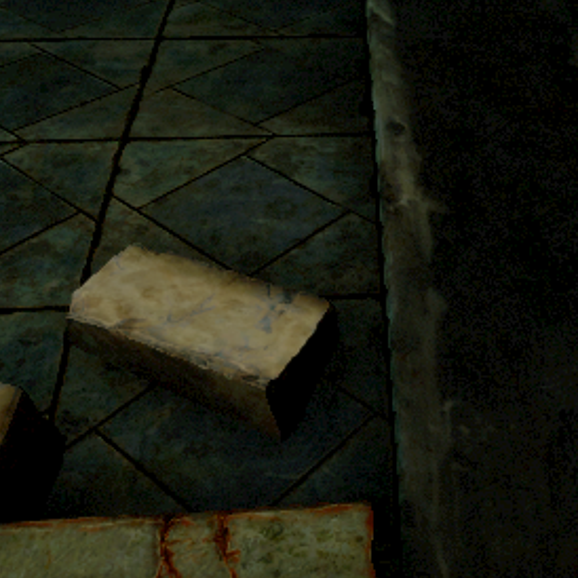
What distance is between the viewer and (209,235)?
7.53ft

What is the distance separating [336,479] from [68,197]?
1.38m

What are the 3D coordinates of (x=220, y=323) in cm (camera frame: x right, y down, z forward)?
(-17, 10, 187)

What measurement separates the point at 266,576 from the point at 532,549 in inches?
21.0

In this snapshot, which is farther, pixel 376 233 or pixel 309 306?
pixel 376 233

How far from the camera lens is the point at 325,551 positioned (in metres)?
1.35

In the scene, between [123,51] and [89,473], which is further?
[123,51]

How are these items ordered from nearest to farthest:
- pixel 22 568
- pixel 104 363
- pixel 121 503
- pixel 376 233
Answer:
pixel 22 568 < pixel 121 503 < pixel 104 363 < pixel 376 233

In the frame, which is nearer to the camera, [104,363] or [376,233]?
[104,363]

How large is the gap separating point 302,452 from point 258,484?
0.14 m

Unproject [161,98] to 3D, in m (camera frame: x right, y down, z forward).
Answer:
(-0.47, -0.74, 2.86)

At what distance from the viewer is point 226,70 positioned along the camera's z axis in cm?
297

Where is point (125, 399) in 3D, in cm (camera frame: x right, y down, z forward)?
(-43, 31, 195)

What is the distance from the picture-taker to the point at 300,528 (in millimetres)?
1400

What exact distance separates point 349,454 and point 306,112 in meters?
1.46

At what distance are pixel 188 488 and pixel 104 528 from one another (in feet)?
1.09

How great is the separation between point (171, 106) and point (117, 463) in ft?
4.93

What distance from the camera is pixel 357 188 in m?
2.37

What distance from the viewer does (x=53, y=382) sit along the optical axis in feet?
6.59

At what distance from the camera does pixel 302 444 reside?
180 cm

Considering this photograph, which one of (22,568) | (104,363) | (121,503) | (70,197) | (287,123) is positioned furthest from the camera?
(287,123)

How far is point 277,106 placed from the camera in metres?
2.75

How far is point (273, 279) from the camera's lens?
84.5 inches
